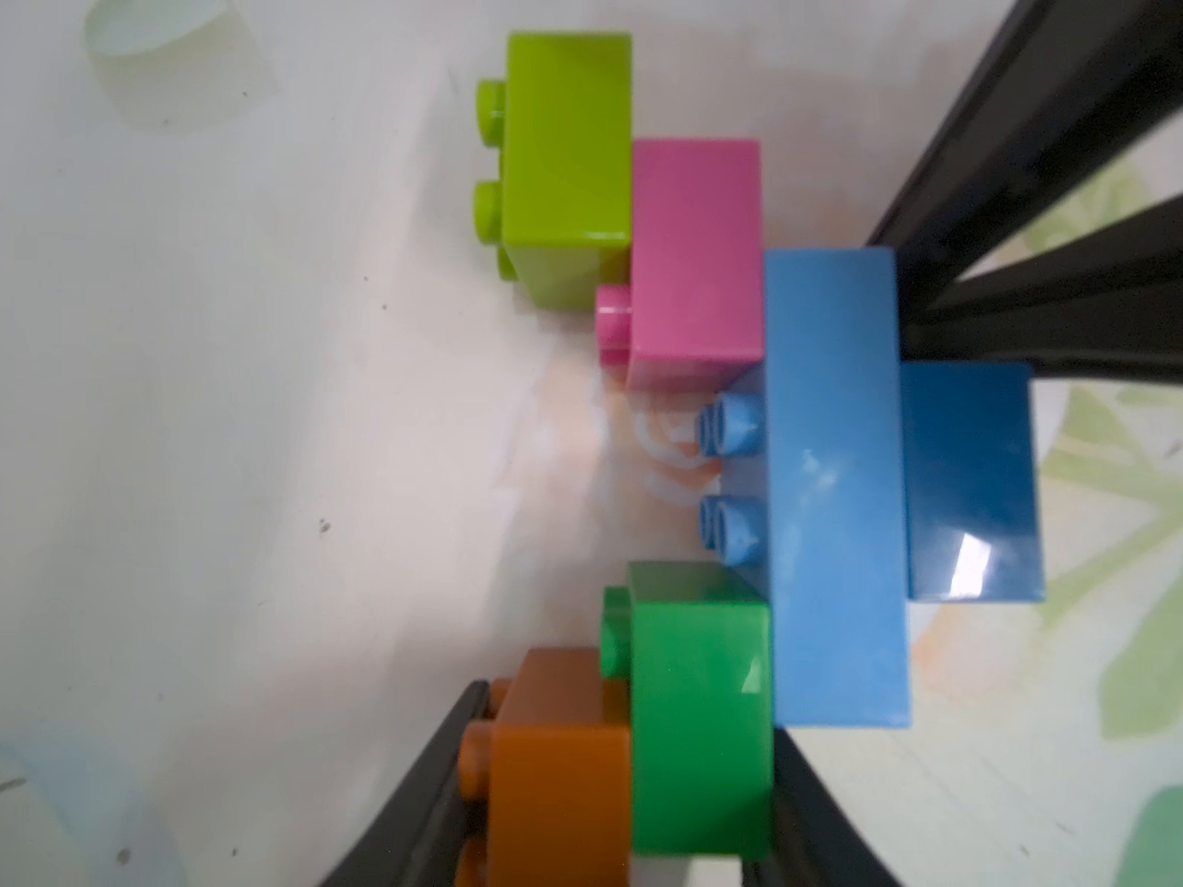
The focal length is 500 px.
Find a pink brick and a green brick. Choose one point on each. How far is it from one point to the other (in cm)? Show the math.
Pink brick: pixel (696, 235), depth ≈ 8.3 cm
Green brick: pixel (553, 213), depth ≈ 8.4 cm
Offset in the image plane ≈ 2.4 cm
Depth offset = 8.4 − 8.3 = 0.1 cm
Straight-line distance = √(offset in the image plane² + depth offset²) = √(2.4² + 0.1²) = 2.4 cm
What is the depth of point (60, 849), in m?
0.105
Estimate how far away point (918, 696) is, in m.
0.102
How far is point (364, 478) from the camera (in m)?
0.110
